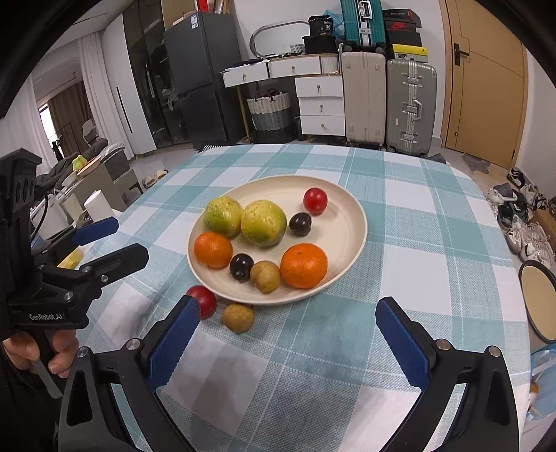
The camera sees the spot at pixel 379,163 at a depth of 0.371 meters.
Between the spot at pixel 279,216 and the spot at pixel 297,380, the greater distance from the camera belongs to the spot at pixel 279,216.
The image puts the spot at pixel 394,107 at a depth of 1.179 meters.
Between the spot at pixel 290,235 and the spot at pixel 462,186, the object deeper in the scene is the spot at pixel 462,186.
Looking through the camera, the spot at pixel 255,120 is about 1.713 meters away.
